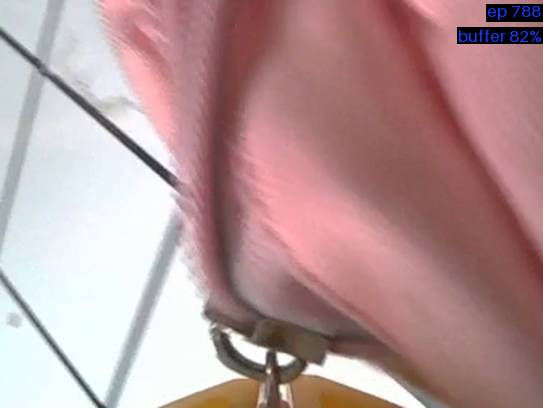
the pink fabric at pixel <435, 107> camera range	0.07 metres
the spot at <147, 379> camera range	0.23 metres
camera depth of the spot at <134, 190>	0.22 metres
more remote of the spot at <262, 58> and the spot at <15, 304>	The spot at <15, 304>
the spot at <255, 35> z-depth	0.07 metres
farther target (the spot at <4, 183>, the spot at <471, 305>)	The spot at <4, 183>
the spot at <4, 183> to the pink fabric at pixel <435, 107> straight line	0.26 metres
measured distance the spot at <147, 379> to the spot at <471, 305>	0.19 metres
